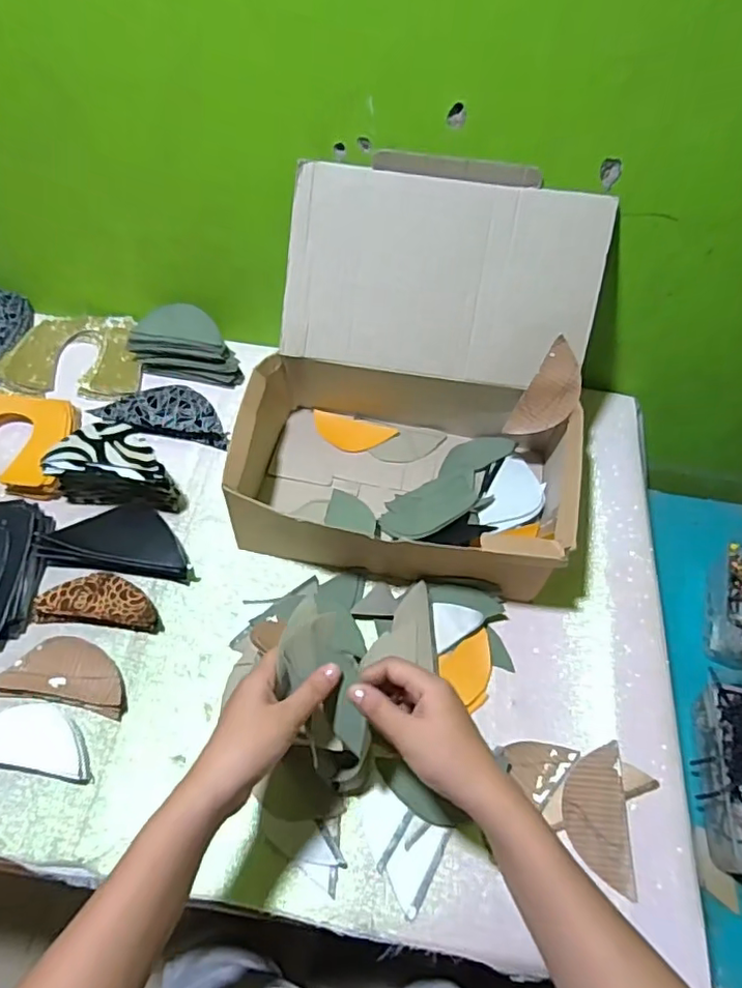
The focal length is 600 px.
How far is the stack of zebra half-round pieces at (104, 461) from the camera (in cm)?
63.2
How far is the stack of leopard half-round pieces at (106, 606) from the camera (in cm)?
58.2
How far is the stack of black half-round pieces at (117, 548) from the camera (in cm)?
60.8
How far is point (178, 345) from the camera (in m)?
0.720
